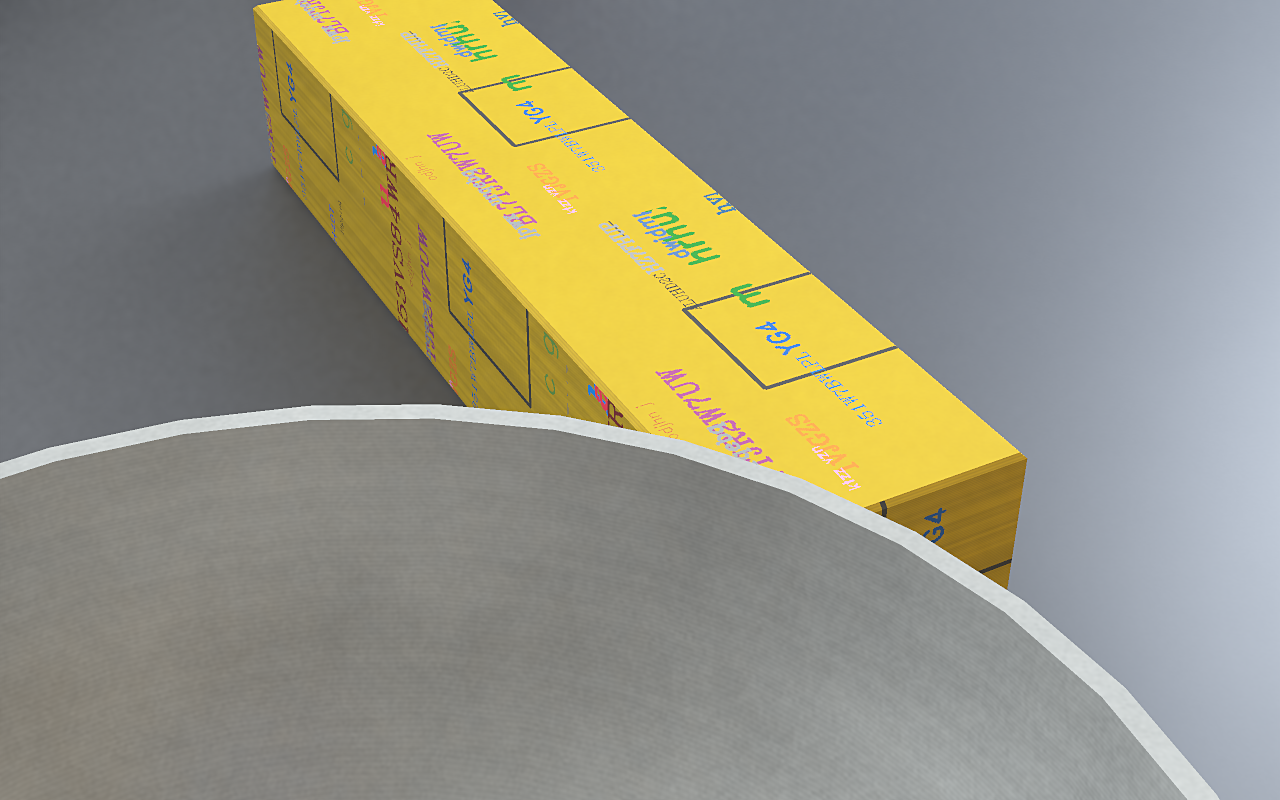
1. Determine the distance from pixel <1269, 669> to pixel <635, 167>. Report lengths in inches. No need to be exact. Don't use digits.
five inches
2. Range to the box at pixel <602, 266>, in inches? No need to be exact. Don't use digits.
twelve inches
3. Give the depth of pixel <1269, 669> relative to the camera. Report lengths in inches. No need to be exact. Don't use digits.
eleven inches
4. How much distance lies between the box at pixel <602, 266> and pixel <913, 734>, point to point, in inches? No need to be exact. Don't use digits.
four inches
5. farther from camera: pixel <630, 725> than pixel <432, 314>? Write 1 for yes and 0 for no.
0
6. Measure how far pixel <432, 314> and pixel <763, 723> are from each other. Report lengths in inches. No need to be exact. Don't use digits.
five inches
7. Pixel <913, 734> and pixel <635, 167>: how much farther off is the second one, in inches? No need to be exact. Don't use digits.
five inches
